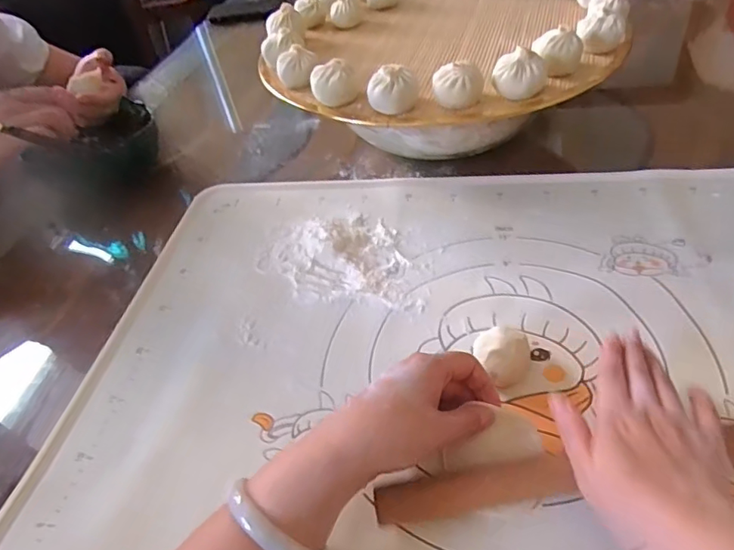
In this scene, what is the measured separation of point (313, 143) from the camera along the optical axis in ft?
2.295

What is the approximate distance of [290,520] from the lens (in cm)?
28.4

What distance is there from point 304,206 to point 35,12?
3.377ft

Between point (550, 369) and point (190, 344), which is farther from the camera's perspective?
point (190, 344)

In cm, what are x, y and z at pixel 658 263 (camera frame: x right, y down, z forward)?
(26.1, -1.0, 46.0)

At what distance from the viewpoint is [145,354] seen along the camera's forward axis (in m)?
0.484

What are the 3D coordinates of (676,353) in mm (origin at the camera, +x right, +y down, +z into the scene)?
(238, 60, 394)

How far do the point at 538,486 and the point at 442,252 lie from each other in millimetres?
241

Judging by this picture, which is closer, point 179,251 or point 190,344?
point 190,344

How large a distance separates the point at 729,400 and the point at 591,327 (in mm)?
107

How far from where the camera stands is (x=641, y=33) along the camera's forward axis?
0.780 metres

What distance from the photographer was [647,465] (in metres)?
0.283

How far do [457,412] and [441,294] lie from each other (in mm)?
156

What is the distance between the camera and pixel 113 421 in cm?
43.8

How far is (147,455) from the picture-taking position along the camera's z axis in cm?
41.1

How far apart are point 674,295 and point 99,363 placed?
492 mm

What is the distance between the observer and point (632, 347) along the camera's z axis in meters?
0.361

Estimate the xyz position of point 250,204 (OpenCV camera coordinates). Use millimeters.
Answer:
(-131, -80, 621)

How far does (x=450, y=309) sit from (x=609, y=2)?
361 millimetres

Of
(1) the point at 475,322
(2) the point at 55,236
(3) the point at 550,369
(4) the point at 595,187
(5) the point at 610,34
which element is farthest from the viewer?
(2) the point at 55,236

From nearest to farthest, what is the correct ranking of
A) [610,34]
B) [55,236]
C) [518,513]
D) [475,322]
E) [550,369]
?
[518,513] < [550,369] < [475,322] < [610,34] < [55,236]

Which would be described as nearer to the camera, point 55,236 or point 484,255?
point 484,255

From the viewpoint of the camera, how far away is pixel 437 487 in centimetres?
33.7
